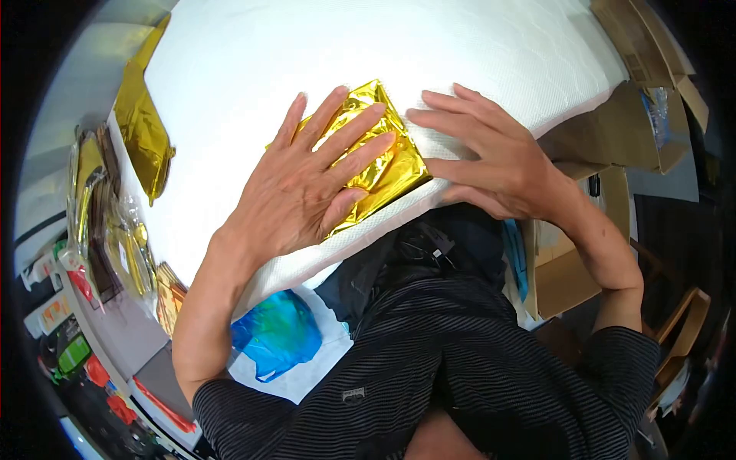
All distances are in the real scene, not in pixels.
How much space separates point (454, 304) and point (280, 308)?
877mm

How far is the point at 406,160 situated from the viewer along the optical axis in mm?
203

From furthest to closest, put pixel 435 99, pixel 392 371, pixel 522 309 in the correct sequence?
pixel 522 309
pixel 392 371
pixel 435 99

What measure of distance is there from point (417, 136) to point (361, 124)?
55 millimetres

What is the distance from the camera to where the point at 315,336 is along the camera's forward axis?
1.064 metres

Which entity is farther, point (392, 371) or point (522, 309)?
point (522, 309)

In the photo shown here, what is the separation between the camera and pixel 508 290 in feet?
1.734

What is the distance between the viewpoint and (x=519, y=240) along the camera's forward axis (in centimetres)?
54.0

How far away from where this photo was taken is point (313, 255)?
10.27 inches

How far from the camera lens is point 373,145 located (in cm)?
20.3

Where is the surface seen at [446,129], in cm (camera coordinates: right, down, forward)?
(6.0, -9.7, 17.7)

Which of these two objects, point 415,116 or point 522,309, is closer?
point 415,116

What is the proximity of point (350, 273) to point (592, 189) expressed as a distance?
0.873m

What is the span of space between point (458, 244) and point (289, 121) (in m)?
0.340

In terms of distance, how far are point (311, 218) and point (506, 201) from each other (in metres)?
0.177

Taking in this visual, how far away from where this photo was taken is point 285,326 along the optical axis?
97.1 cm

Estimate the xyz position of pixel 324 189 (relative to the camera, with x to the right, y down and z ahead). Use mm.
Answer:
(-46, -49, 206)

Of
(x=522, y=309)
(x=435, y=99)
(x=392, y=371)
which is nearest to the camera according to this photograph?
(x=435, y=99)

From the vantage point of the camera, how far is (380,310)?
366mm

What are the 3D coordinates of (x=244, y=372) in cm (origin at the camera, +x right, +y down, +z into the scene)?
(-90.1, 87.7, 125.8)

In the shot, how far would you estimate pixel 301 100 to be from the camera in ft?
0.645

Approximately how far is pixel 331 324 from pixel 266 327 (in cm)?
33.1
